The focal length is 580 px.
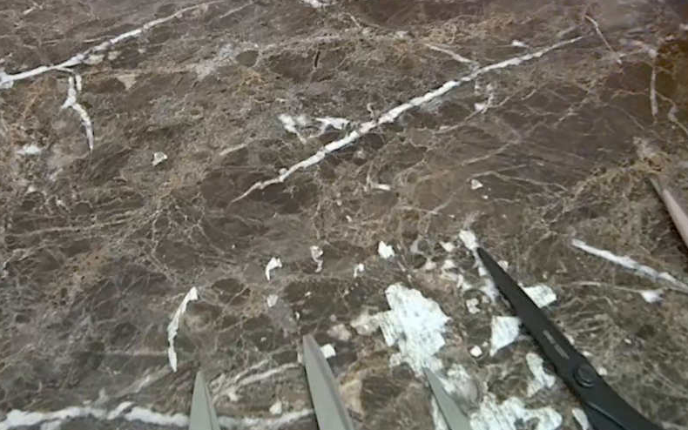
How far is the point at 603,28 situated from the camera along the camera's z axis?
1.452 ft

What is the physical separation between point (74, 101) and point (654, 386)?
1.178 ft

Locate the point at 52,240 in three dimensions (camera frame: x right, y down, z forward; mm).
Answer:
(-162, 13, 307)

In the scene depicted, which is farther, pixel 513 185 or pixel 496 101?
pixel 496 101

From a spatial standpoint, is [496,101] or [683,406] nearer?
[683,406]

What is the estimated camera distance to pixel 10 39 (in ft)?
1.316

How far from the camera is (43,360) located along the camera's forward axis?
27.0cm

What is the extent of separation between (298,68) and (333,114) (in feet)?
0.162

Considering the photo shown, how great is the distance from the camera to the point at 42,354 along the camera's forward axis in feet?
0.890

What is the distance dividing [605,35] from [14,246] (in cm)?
41.3

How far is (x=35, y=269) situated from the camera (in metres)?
0.296

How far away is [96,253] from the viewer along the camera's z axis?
0.305 meters

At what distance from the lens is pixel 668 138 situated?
15.05 inches

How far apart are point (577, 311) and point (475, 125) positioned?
12.3 centimetres

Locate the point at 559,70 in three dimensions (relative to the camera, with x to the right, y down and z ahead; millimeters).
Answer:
(143, -93, 413)

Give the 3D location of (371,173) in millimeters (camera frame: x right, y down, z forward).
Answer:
(14, -24, 351)

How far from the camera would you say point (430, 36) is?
1.404 feet

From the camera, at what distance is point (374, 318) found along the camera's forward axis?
0.980 ft

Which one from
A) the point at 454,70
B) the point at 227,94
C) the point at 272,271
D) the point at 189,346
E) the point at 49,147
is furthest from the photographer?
the point at 454,70

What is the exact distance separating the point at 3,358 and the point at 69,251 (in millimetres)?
60

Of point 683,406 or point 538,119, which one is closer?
point 683,406

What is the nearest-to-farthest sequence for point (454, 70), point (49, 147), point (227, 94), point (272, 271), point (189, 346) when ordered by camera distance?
point (189, 346) → point (272, 271) → point (49, 147) → point (227, 94) → point (454, 70)

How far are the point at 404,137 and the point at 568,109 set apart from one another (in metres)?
0.109
